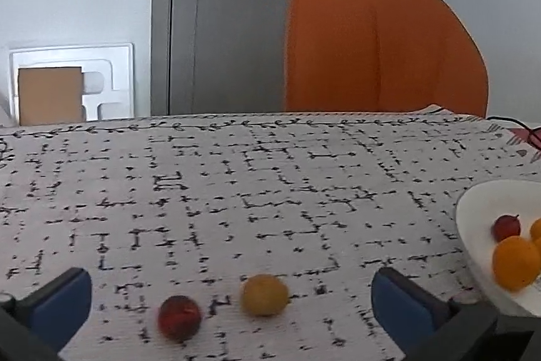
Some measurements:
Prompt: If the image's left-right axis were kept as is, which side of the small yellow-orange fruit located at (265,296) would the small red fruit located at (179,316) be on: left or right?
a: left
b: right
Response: a

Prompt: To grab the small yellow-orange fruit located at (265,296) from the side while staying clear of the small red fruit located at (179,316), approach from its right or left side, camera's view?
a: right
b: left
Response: a

